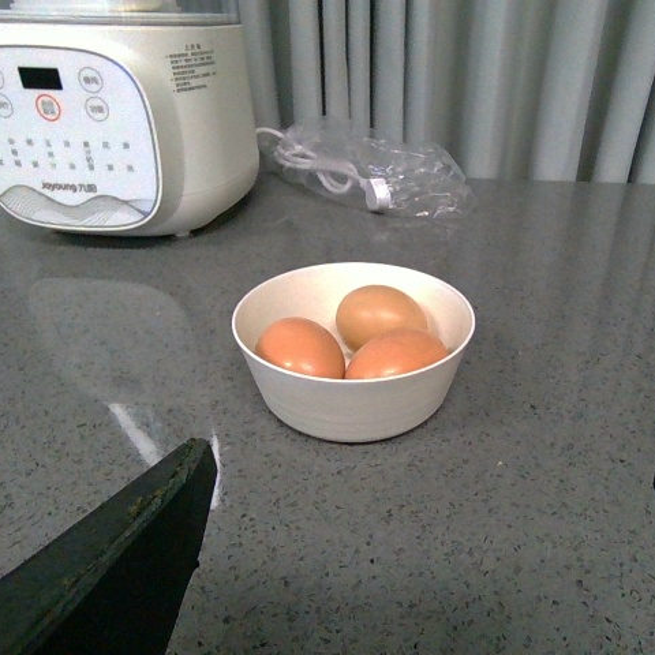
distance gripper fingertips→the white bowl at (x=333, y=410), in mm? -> around 136 millimeters
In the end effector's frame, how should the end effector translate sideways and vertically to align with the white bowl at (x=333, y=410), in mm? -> left: 29 millimeters, down: 75 millimeters
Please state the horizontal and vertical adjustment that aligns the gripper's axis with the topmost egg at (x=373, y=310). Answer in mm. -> left: 13 millimeters, down: 64 millimeters
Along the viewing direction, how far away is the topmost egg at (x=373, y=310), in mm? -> around 288 millimeters
